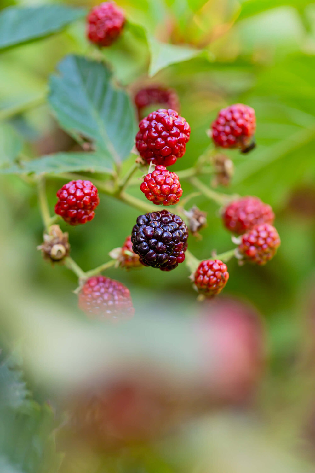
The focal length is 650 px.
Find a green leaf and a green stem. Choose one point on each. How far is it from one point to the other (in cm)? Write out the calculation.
Green leaf: at (93, 107), depth ~ 21.6 cm
Green stem: at (44, 203), depth ~ 20.2 cm
Difference across the image ~ 3.6 cm
Depth difference = 21.6 - 20.2 = 1.4 cm
Straight-line distance = sqrt(difference across the image**2 + depth difference**2) = sqrt(3.6**2 + 1.4**2) = 3.9 cm
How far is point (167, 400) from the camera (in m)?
0.214
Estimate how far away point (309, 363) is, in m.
0.286
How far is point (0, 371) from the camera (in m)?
0.166
